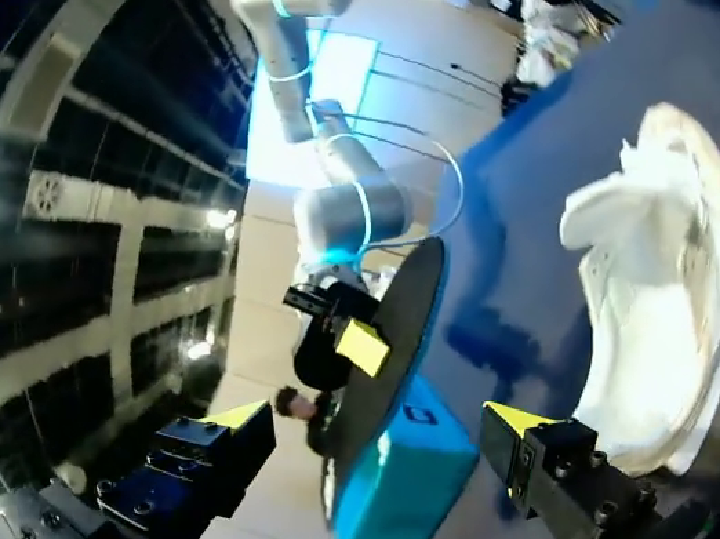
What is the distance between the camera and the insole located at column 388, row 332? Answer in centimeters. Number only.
18.7
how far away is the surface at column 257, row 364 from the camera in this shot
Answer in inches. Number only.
102.2
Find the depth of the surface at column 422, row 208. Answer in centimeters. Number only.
217.8
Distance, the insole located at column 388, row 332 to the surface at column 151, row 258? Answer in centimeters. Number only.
542.2
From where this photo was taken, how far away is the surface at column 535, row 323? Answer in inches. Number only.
12.7
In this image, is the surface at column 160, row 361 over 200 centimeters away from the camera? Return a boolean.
True
